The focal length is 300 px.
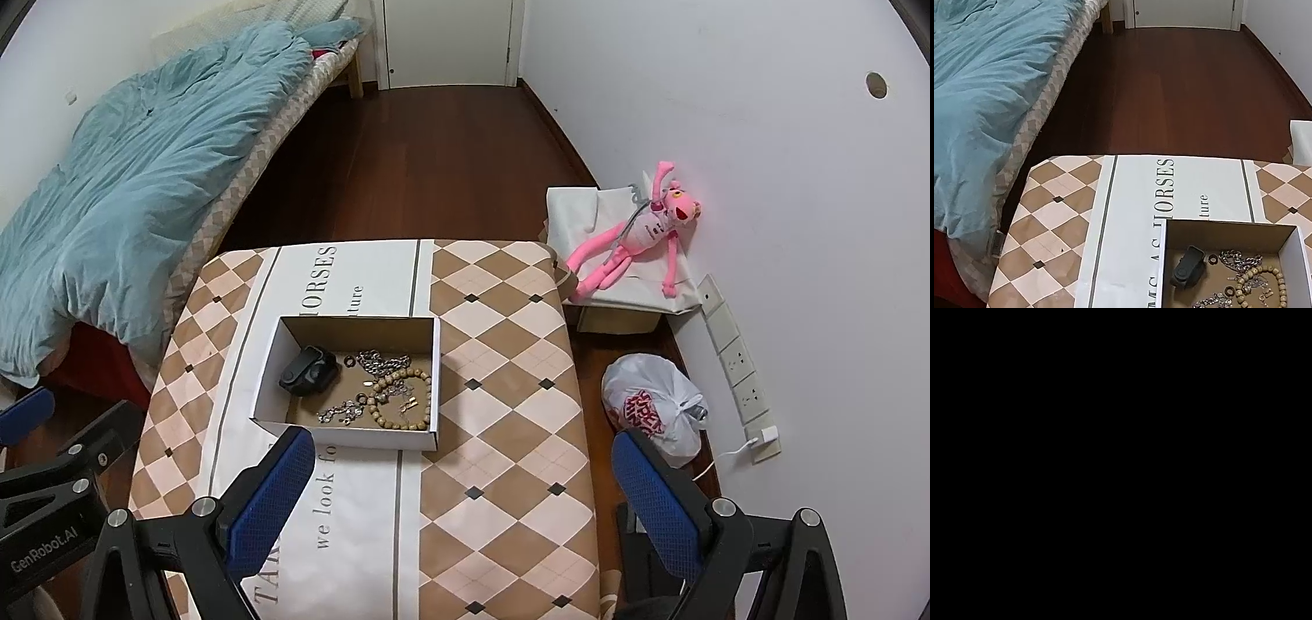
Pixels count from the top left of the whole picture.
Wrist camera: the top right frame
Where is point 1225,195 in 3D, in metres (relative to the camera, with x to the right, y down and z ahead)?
(0.166, 0.062, 0.462)

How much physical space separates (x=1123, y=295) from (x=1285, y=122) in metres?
1.34

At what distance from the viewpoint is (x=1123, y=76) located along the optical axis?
5.691ft

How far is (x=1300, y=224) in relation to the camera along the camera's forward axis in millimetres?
408

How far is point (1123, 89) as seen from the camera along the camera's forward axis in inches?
63.51

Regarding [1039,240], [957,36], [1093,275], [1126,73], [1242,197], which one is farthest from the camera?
[1126,73]

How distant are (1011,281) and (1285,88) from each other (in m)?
1.76

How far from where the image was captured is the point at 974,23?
1205mm

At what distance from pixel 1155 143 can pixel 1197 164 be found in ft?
2.45

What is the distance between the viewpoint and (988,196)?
1.524 feet

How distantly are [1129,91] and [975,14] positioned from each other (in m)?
0.97

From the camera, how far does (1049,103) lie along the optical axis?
2.574 feet

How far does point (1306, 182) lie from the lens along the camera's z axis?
471 mm

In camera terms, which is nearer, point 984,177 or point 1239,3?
point 984,177

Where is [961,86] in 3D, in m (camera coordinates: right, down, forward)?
(-0.318, -0.152, 0.528)

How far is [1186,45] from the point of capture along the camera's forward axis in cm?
205.3

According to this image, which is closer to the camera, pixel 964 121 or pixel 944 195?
pixel 944 195
